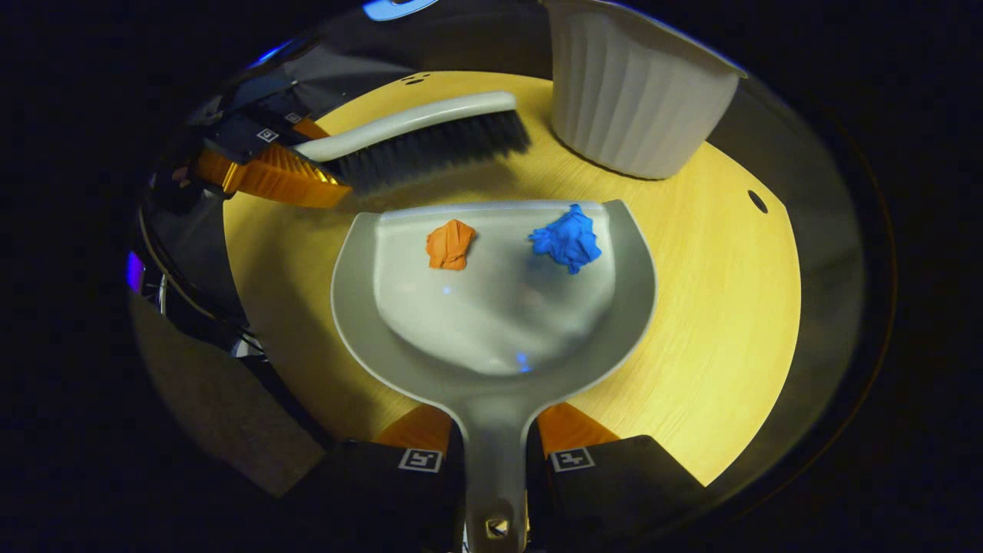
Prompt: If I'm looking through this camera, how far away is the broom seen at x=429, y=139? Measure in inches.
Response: 5 inches

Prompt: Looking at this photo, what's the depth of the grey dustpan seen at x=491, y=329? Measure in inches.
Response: 6 inches

